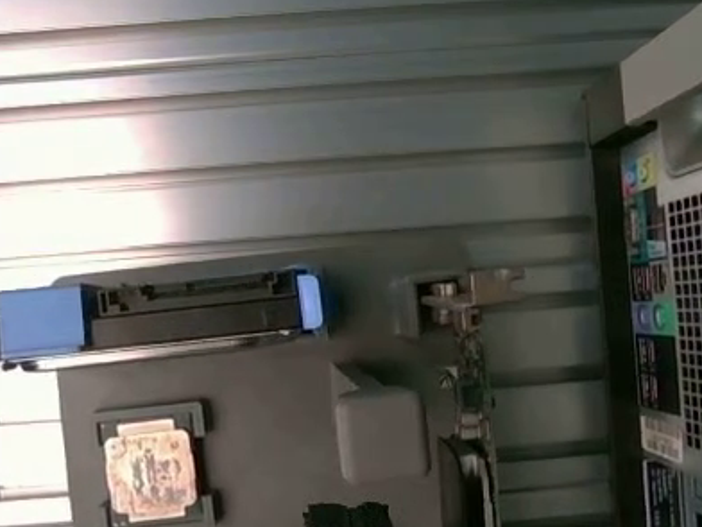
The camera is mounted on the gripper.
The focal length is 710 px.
Query: how much further is the spot at (165, 210) than the spot at (371, 402) from the cam
A) 0.198m B) 0.141m C) 0.101m
Result: B
Query: Along the viewing direction, how far away is the spot at (416, 203)?
A) 0.182m B) 0.381m C) 0.087m
Result: B
Query: Tell me how far into the scene the spot at (376, 352) sits, measured from the camera.
A) 0.256m B) 0.368m
Result: B
Query: Given 0.2m, is the spot at (547, 244) nearer the camera than that?
A) Yes B) No
Result: B
